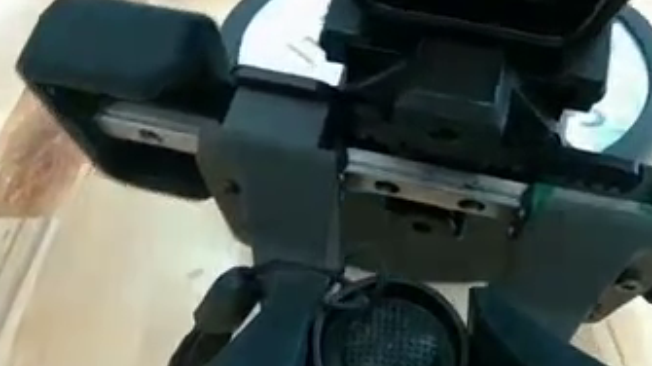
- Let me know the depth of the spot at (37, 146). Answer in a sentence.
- In this image, the depth of the spot at (37, 146) is roughly 25.5 centimeters.
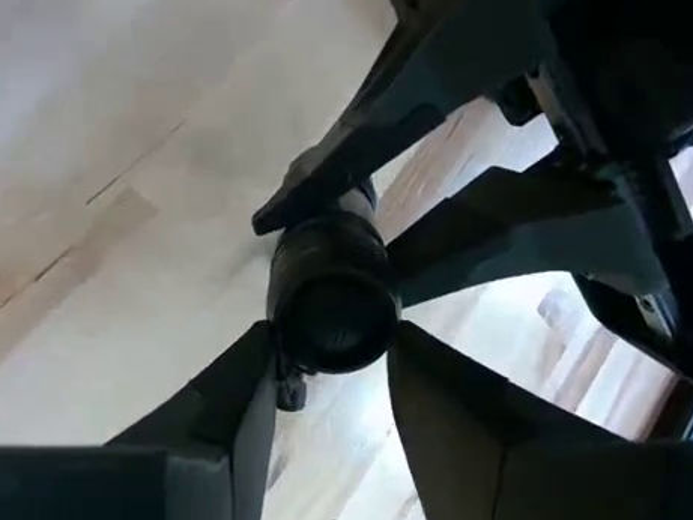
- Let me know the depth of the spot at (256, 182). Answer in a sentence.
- In this image, the depth of the spot at (256, 182) is roughly 20.7 centimeters.
